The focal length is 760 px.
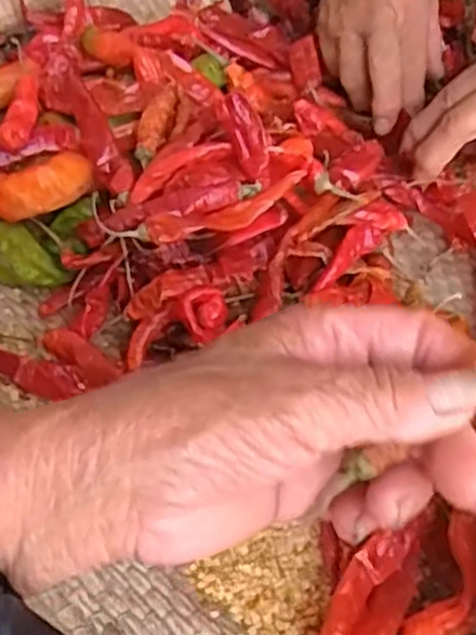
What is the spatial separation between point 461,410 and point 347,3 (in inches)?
13.69

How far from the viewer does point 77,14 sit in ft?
1.53

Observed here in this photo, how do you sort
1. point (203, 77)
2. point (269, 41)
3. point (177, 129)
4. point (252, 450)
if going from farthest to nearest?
1. point (269, 41)
2. point (203, 77)
3. point (177, 129)
4. point (252, 450)

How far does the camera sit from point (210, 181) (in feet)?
1.32

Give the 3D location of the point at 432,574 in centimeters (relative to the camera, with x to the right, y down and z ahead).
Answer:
(8.7, 11.5, 33.4)

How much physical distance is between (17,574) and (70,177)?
244 millimetres

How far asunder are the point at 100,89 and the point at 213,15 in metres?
0.15

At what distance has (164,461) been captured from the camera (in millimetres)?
201

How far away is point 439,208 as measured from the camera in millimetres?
452

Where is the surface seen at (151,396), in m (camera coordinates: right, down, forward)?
(-0.024, 0.022, 0.209)

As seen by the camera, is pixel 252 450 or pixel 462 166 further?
pixel 462 166

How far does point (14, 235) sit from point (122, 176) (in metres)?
0.07

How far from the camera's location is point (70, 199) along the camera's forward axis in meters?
0.41

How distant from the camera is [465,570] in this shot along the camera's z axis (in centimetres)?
31.5

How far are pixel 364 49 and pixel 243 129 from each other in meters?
0.13

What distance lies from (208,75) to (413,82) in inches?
5.13

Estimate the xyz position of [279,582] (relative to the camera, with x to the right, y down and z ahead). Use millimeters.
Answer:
(18, 118, 332)

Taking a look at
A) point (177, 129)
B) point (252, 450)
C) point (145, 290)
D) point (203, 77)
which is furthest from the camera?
point (203, 77)

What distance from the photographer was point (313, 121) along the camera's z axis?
0.48 metres

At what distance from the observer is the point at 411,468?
0.23 metres

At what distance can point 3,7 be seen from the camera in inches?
18.84

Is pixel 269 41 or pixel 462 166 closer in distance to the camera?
pixel 462 166
